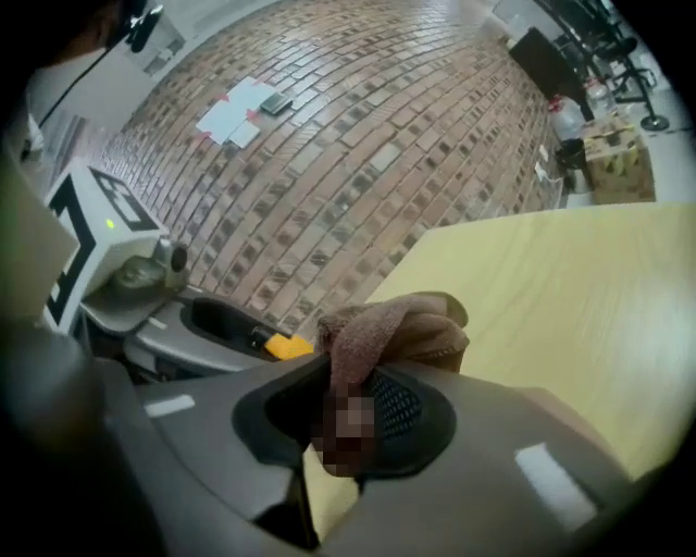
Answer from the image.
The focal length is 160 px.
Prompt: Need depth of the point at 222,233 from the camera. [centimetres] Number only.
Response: 45.0

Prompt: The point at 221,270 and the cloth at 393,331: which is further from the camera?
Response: point at 221,270

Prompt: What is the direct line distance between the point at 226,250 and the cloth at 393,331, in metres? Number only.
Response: 0.572

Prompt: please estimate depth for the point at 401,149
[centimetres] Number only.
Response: 45.8

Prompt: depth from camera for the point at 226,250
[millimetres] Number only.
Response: 460

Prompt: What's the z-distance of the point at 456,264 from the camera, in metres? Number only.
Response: 0.265

